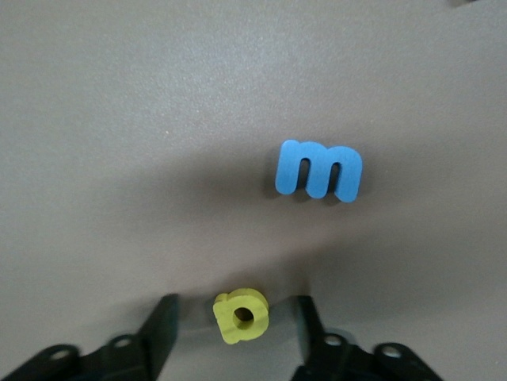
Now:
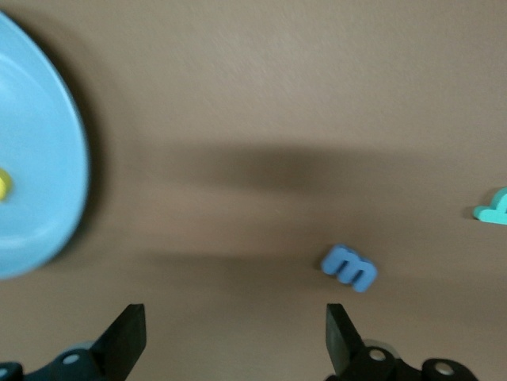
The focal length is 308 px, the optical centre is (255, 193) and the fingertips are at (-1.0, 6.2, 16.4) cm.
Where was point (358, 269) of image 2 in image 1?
[330, 164]
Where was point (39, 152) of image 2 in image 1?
out of view
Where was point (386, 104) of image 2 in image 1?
out of view
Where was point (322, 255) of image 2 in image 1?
[270, 173]
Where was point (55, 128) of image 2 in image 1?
out of view
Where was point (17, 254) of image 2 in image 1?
out of view
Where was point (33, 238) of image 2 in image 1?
out of view
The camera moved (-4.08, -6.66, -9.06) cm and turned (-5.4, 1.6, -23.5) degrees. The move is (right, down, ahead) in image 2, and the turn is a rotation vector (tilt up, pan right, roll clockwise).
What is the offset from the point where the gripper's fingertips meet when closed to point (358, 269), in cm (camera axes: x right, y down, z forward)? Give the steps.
Match in image 1: (330, 164)
Lens distortion: small
With the camera's turn undone = (330, 164) rotated by (5.4, -1.6, 23.5) degrees = (333, 166)
Disparity in y = 166 − 269 = -103 px
Pixels from centre = 166 − 193 = -27 px
Depth = (focal length × move down − pixels from centre × move ahead) / disparity = (308 × (-6.66) − (-27) × (-9.06)) / (-103) = (-2051.28 − 244.62) / (-103) = -2295.9 / (-103) = 22.3 cm
Right of the camera = (x − centre x) × depth / focal length = (358 − 255) × 22.3 / 308 = 7.5 cm
Down from the camera = (y − centre y) × depth / focal length = (269 − 193) × 22.3 / 308 = 5.5 cm
From the fingertips = (right, down, depth) − fingertips = (7.5, 5.5, 22.3) − (-1.0, 6.2, 16.4) = (8.5, -0.7, 5.9) cm
Would closing now pinch that exact spot? no
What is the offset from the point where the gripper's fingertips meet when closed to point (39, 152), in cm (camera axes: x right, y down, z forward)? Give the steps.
Match in image 1: out of view, so can't triangulate
Depth ≈ 21.8 cm
Right of the camera ≈ -15.5 cm
Down from the camera ≈ -2.9 cm
From the fingertips = (right, down, depth) − fingertips = (-15.5, -2.9, 21.8) − (-1.0, 6.2, 16.4) = (-14.5, -9.1, 5.4) cm
Would closing now pinch that exact spot? no
